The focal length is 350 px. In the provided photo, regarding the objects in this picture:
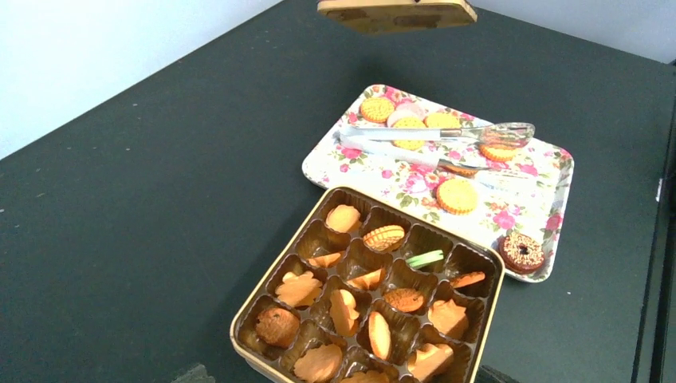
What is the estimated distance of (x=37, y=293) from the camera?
0.338 metres

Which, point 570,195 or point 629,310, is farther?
point 570,195

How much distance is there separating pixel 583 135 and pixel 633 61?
0.259 m

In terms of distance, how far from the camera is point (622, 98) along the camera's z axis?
1.777 ft

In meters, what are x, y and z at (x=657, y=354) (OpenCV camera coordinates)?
(0.291, 0.148, 0.316)

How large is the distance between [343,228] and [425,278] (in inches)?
3.70

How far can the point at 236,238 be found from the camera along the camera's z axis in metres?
0.379

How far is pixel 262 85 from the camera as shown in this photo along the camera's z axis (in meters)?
0.544

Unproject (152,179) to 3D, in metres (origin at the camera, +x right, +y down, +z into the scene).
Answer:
(-0.233, -0.018, 0.427)

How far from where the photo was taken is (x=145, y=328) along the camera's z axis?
12.60 inches

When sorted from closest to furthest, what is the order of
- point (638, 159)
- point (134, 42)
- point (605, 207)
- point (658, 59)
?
1. point (605, 207)
2. point (638, 159)
3. point (134, 42)
4. point (658, 59)

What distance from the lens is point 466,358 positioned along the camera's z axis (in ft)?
0.875

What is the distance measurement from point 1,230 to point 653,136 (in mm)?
836

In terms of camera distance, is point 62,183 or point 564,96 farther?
point 564,96

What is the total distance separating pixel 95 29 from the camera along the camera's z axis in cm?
47.7

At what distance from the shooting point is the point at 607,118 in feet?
1.681

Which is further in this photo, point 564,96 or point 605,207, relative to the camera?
point 564,96

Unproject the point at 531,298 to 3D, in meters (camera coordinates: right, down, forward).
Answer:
(0.190, 0.104, 0.344)

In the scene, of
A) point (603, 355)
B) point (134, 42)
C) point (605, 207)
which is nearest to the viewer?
point (603, 355)

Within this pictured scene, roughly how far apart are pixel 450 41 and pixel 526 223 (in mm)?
393

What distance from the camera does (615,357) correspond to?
312 mm

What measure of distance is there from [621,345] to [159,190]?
1.675 ft

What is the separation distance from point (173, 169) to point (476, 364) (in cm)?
39.3
